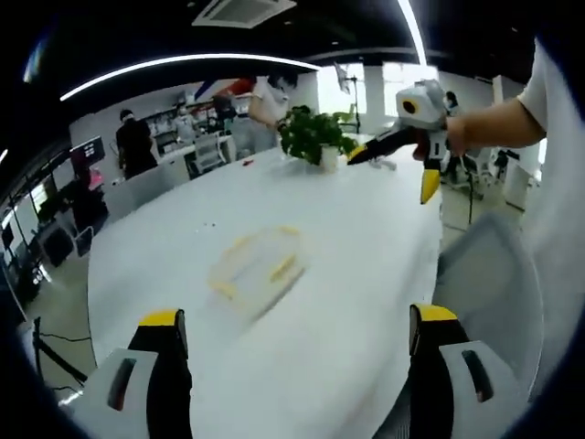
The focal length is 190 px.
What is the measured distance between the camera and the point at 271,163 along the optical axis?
3.583ft

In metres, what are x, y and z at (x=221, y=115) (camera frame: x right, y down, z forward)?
(-1.745, -2.406, 3.759)

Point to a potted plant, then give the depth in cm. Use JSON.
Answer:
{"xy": [311, 135], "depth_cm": 75.3}

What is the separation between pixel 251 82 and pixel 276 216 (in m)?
6.311

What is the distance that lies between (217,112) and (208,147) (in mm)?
1713

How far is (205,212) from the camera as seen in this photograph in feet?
2.115

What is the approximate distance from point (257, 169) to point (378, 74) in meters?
5.600

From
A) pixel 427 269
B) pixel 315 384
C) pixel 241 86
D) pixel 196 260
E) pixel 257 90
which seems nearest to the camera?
pixel 315 384

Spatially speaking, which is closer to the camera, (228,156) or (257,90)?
(257,90)

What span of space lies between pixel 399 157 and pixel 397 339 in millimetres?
1122

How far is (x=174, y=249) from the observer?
471 mm

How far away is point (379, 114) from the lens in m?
4.645

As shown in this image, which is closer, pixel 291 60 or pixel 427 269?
pixel 427 269

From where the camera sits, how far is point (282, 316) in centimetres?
29.7

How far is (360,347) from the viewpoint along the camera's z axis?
0.765 ft

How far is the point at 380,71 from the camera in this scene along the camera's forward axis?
13.064 feet

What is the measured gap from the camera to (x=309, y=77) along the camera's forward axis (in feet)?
16.774

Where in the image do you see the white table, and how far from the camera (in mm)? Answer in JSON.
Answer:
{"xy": [366, 274], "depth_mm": 357}

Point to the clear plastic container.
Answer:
[256, 270]

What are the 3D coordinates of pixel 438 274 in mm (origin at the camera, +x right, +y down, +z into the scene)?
(322, 124, 346)
